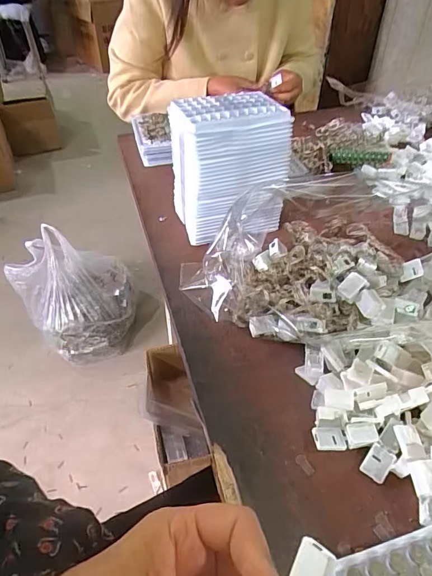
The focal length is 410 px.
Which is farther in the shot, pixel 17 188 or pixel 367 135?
pixel 17 188

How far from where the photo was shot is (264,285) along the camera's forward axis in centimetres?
46.2

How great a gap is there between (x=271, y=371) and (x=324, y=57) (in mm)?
1303

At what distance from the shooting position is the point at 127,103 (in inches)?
37.81

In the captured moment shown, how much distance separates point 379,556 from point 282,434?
4.39 inches

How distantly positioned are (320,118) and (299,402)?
0.658 metres

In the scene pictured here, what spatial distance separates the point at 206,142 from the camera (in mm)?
461

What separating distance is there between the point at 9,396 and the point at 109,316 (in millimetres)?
369

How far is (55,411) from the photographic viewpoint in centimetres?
116.7

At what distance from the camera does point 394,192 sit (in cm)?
63.4

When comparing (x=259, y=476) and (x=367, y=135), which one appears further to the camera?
(x=367, y=135)

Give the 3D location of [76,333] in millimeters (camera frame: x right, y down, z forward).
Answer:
(-417, 137, 1222)

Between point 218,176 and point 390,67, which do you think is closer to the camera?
point 218,176

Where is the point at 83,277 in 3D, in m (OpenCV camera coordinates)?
(-0.398, -0.031, 1.221)

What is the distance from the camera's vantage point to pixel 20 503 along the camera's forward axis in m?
0.234

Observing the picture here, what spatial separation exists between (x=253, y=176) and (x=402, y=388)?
0.959 feet

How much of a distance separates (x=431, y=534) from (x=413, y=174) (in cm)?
54.8

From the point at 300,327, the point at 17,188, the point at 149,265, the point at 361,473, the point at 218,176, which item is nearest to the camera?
the point at 361,473

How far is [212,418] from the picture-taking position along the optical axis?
37.8 cm

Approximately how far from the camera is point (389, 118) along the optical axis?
81.6 centimetres

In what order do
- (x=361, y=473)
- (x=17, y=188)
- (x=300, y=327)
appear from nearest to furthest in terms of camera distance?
(x=361, y=473) → (x=300, y=327) → (x=17, y=188)

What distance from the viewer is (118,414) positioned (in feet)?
3.763

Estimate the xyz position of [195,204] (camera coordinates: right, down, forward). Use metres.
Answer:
(-0.026, -0.105, 0.514)
